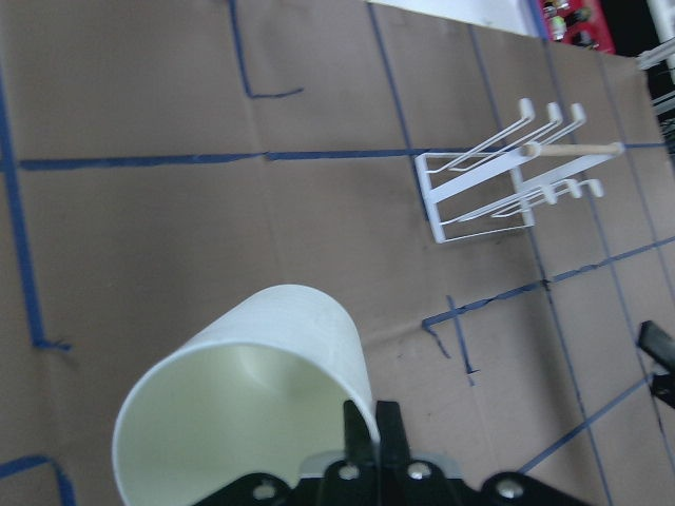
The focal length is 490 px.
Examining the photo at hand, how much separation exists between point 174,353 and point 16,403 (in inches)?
12.92

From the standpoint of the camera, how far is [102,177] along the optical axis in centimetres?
45.9

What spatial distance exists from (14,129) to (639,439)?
1038mm

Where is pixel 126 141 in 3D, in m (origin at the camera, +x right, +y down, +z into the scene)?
(-0.210, -0.111, 0.480)

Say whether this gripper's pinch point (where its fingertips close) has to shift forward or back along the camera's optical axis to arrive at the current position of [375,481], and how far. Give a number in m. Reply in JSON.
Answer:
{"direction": "back", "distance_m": 0.044}

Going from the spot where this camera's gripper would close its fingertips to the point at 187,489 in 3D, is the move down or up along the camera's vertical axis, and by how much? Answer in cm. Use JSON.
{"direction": "down", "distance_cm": 2.2}

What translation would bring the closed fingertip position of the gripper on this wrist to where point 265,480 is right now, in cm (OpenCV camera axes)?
(-2.9, -0.8, -5.4)

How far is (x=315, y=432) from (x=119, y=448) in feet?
0.288

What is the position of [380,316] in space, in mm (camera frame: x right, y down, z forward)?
(50, 76, 605)

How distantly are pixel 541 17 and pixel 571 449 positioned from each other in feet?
3.091

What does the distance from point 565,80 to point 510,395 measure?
68.1 cm

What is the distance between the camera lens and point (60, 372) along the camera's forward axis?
1.323ft

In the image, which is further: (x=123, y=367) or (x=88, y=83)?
(x=88, y=83)

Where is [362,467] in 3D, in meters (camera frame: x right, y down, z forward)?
(0.005, 0.050, 0.116)

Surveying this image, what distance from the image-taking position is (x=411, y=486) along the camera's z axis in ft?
0.354

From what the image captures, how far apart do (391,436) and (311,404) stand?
0.276 ft

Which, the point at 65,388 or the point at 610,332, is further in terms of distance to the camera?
the point at 610,332

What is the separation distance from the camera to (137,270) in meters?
0.456

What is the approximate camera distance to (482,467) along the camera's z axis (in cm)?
64.3

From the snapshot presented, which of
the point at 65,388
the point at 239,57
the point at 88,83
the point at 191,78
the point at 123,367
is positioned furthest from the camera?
the point at 239,57

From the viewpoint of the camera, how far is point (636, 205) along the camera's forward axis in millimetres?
1073

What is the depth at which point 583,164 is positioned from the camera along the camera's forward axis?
731mm

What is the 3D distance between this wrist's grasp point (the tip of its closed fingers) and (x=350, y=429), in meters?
0.025

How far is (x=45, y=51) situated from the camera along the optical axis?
457mm

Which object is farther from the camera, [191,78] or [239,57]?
[239,57]

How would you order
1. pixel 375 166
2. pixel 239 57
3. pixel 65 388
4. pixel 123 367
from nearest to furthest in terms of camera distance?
pixel 65 388 < pixel 123 367 < pixel 239 57 < pixel 375 166

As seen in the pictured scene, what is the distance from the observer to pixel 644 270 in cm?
102.6
